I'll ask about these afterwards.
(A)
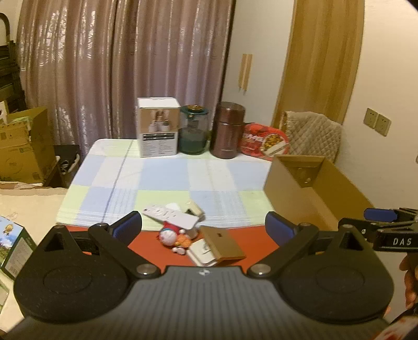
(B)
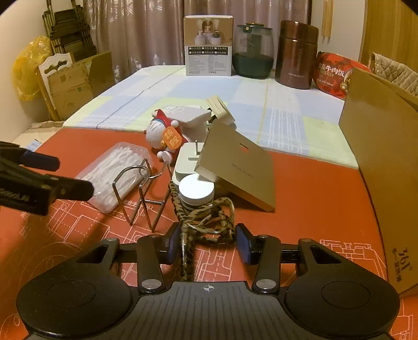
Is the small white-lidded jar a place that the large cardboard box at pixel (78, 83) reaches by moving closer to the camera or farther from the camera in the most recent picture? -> closer
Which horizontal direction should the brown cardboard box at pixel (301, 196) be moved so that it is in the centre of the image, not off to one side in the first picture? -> left
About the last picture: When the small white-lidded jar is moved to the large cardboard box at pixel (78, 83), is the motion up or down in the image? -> up
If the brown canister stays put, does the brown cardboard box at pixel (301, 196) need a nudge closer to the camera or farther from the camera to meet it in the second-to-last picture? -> farther
